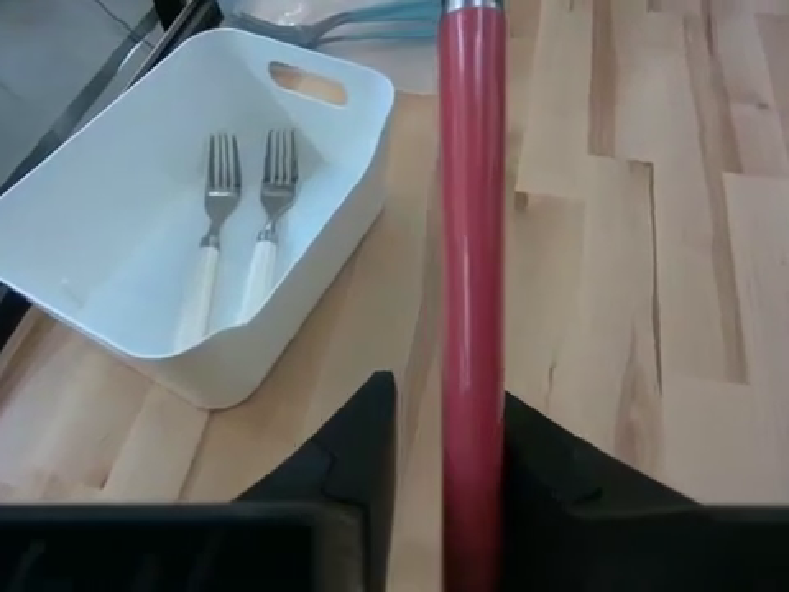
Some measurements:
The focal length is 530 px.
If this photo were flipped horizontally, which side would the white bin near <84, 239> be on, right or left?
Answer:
right
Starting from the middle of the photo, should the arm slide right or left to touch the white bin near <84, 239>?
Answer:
left
